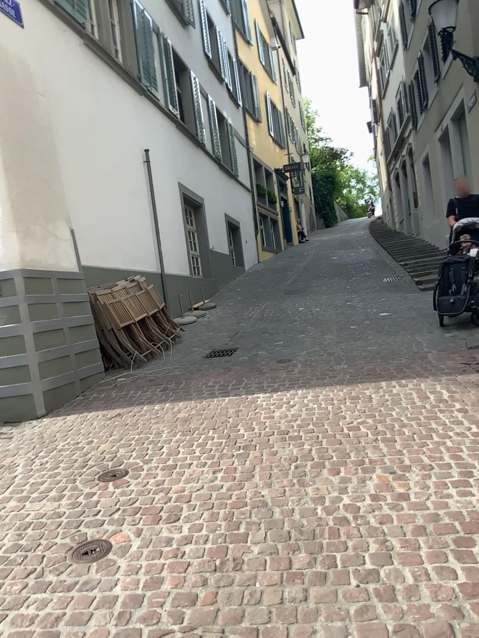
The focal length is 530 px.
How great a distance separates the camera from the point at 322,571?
7.13 feet

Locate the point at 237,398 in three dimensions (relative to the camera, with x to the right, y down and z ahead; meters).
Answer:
(-0.01, 0.73, 4.50)

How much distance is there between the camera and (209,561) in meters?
2.32

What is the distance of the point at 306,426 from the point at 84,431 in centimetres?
171

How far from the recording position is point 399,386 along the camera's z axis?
4375 mm

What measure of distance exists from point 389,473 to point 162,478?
1.31 metres

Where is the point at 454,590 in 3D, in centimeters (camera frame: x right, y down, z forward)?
(81, 105, 199)

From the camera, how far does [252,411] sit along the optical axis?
4145mm

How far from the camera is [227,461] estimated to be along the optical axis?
3297 mm

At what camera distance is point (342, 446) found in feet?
11.0

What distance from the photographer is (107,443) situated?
379 cm

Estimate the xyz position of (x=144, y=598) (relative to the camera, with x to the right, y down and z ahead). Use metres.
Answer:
(-0.37, 1.15, 2.13)

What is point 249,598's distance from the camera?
2061 mm

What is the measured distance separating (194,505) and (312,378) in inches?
90.8

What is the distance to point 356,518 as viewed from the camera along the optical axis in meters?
2.52

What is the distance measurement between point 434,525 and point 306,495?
646 mm
